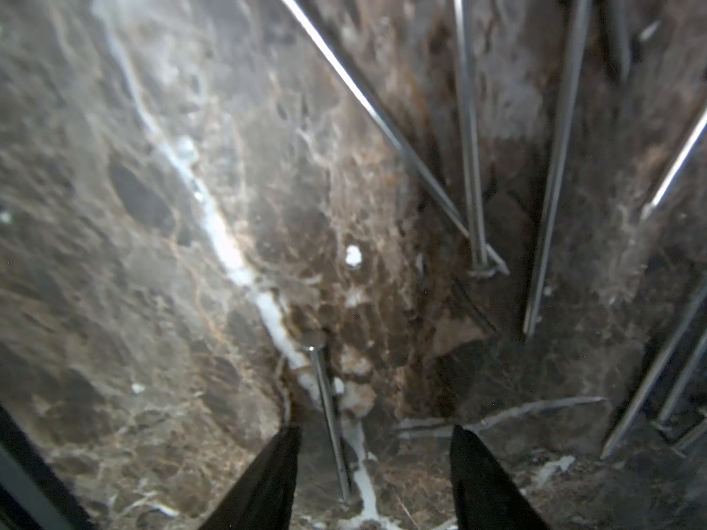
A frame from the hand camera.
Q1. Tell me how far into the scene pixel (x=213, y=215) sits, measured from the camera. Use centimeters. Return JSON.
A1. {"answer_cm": 6.6}

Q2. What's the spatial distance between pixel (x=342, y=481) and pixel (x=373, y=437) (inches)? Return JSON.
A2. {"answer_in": 0.9}

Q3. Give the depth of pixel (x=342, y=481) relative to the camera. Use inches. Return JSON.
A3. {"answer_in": 4.2}

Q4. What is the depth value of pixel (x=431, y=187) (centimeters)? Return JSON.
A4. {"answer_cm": 6.4}

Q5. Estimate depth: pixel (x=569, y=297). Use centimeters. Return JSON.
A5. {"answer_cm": 7.7}

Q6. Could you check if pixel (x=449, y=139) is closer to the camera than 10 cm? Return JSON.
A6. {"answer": true}

